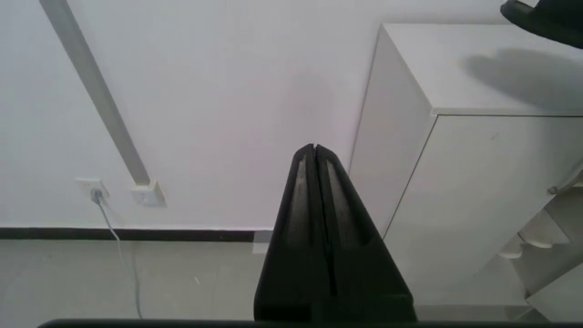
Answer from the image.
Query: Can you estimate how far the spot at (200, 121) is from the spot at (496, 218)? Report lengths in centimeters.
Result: That's roughly 62.3 cm.
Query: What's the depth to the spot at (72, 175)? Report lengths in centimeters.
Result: 83.4 cm from the camera.
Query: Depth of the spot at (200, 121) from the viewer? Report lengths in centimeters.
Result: Looks like 69.8 cm.
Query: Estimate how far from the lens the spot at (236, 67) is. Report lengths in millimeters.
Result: It's roughly 604 mm from the lens.
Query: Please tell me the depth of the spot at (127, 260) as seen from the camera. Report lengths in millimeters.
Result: Roughly 1018 mm.
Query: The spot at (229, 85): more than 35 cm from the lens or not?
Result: Yes.
